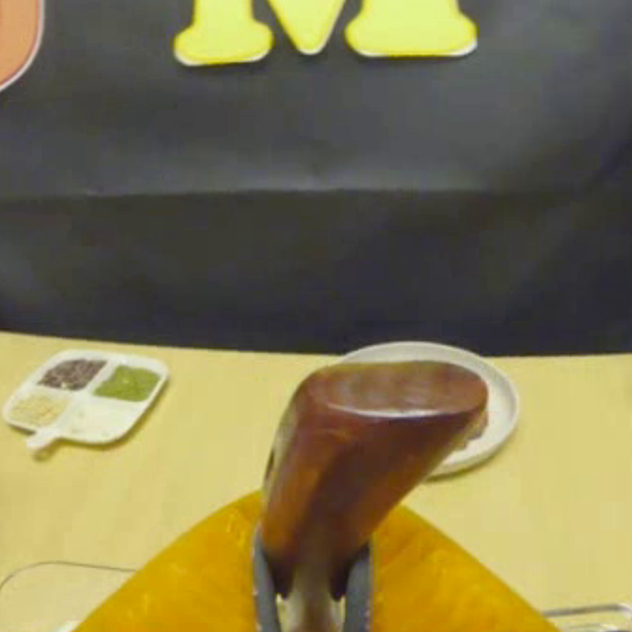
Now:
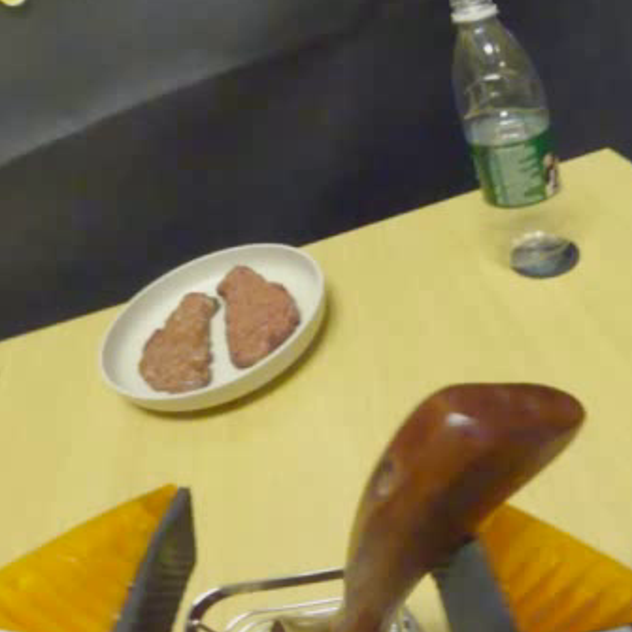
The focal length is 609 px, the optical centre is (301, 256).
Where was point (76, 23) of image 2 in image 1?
[353, 92]
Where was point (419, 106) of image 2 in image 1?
[591, 270]
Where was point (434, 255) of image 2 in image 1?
[595, 399]
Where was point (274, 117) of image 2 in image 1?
[489, 238]
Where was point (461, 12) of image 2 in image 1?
out of view
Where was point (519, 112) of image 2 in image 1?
out of view
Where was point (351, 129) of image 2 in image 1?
[543, 267]
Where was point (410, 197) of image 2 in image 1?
[560, 334]
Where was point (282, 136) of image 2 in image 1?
[488, 255]
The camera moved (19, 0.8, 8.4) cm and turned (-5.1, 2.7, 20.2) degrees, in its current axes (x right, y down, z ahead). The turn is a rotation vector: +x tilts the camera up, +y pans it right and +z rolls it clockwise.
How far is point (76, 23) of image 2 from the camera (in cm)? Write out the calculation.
Same point in image 1: (353, 92)
Lens distortion: too large to triangulate
Estimated depth ≈ 57.5 cm
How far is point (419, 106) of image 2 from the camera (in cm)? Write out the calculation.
Same point in image 1: (591, 270)
Lens distortion: too large to triangulate
Estimated depth ≈ 63.3 cm
